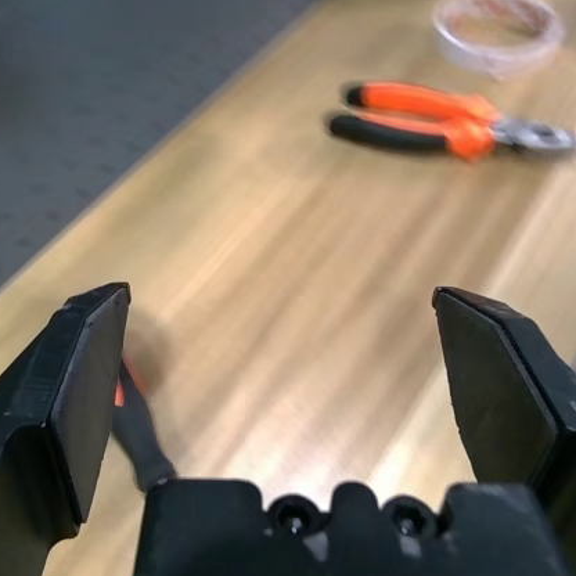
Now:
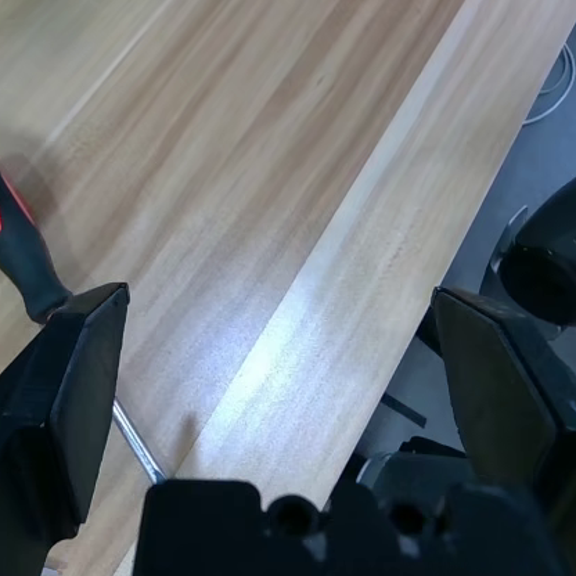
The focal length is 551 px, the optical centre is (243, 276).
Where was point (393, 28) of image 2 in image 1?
[463, 239]
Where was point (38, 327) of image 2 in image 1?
[140, 494]
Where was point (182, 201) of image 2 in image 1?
[274, 384]
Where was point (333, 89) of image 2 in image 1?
[410, 290]
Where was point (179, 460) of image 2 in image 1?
out of view
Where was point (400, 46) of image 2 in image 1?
[470, 255]
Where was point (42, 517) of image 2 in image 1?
on the gripper
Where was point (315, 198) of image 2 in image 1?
[394, 391]
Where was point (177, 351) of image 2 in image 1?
hidden
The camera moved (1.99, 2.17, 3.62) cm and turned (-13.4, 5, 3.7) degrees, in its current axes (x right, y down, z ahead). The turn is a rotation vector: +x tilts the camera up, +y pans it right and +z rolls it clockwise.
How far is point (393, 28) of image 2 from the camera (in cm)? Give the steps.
Match in image 1: (463, 239)
Lens distortion: small
With the camera's turn undone = (463, 239) rotated by (13.4, -5, -3.7) degrees = (411, 95)
Disparity in y = 95 - 28 = 67 px
Pixels from centre = 95 - 276 = -181 px
Depth = (focal length × move down - pixels from centre × move ahead) / disparity = (551 × 2.17 - (-181) × 3.62) / 67 = (1195.67 - (-655.22)) / 67 = 1850.89 / 67 = 27.6 cm
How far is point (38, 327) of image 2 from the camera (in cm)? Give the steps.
Match in image 1: (140, 494)
Lens distortion: small
With the camera's turn undone = (140, 494) rotated by (13.4, -5, -3.7) degrees = (107, 365)
Disparity in x = 107 - 38 = 69 px
Pixels from centre = 107 - 243 = -136 px
Depth = (focal length × move right - pixels from centre × move ahead) / disparity = (551 × 1.99 - (-136) × 3.62) / 69 = (1096.49 - (-492.32)) / 69 = 1588.81 / 69 = 23.0 cm
